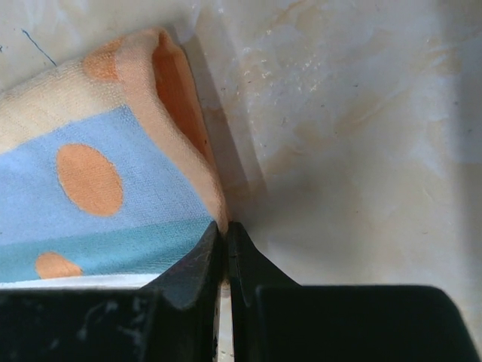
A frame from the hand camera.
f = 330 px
**Question:** Along the gripper's forward direction, how far do the fingertips have left to the cloth at pixel (68,188)?
**Answer:** Looks like 3.4 cm.

**Question:** To grab the cloth at pixel (68,188), do I steer left or right?
**Answer:** The answer is left.

